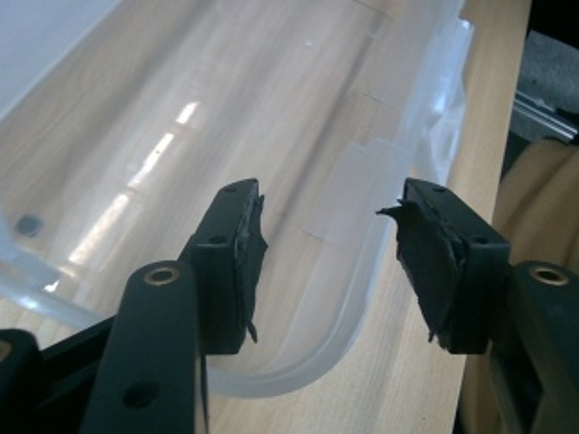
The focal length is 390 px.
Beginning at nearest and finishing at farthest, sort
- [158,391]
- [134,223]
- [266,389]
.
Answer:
[158,391] < [266,389] < [134,223]

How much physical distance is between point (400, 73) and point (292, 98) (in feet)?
0.308

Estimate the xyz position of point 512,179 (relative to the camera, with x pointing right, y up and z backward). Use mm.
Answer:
(193, 32, -331)

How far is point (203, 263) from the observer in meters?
0.080

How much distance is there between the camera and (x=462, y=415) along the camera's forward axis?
0.250 metres

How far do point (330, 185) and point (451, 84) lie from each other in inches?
4.05

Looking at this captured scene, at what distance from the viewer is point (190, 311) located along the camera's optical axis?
6.6cm

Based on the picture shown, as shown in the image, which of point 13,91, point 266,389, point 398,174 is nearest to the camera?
point 398,174

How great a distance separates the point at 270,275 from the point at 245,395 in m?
0.062

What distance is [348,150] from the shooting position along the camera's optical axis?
262 mm

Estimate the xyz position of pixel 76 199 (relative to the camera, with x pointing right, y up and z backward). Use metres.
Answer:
(-0.117, 0.010, -0.218)

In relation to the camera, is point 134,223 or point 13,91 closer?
point 134,223

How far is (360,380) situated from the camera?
0.206m

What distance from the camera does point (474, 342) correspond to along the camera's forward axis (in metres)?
0.084

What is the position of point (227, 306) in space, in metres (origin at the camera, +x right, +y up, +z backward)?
(-0.013, -0.019, -0.083)

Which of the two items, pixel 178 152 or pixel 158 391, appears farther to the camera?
pixel 178 152

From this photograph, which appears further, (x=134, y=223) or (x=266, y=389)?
(x=134, y=223)

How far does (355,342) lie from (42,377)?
174mm

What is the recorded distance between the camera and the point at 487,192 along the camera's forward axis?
0.270 m

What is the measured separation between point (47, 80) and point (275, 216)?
166 millimetres

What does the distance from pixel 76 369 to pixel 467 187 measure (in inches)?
10.28

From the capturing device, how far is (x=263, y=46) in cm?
28.6

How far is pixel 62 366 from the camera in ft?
0.223
